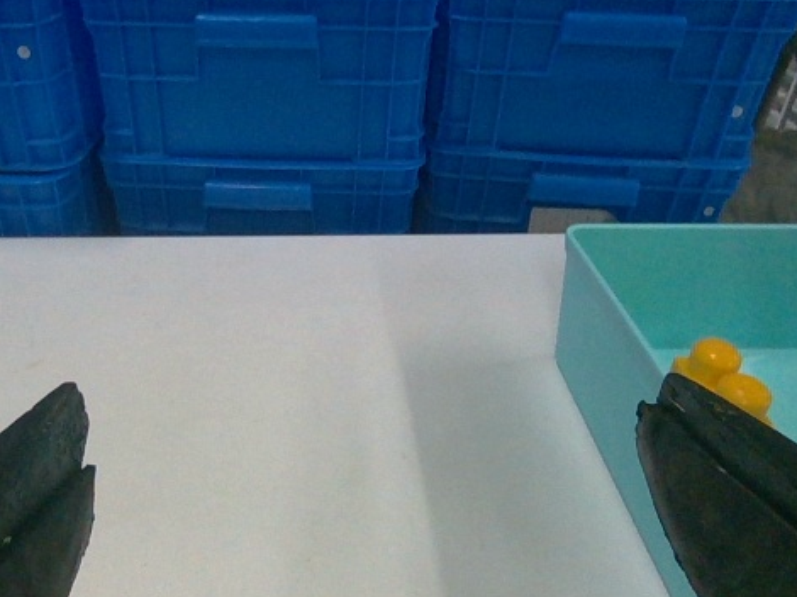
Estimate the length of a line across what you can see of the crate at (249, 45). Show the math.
True span: about 28.7 cm
Edge pixels: (95, 45), (428, 45)
Span in the image = 428 - 95 = 333 px
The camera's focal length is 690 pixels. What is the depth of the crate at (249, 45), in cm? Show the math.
Distance from the camera = focal length * true span / span in the image = 690 * 28.7 / 333 = 59.5 cm
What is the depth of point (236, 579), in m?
0.336
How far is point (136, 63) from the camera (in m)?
0.598
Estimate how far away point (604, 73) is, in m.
0.625
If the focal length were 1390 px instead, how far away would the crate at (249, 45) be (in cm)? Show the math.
Distance from the camera = focal length * true span / span in the image = 1390 * 28.7 / 333 = 119.8 cm
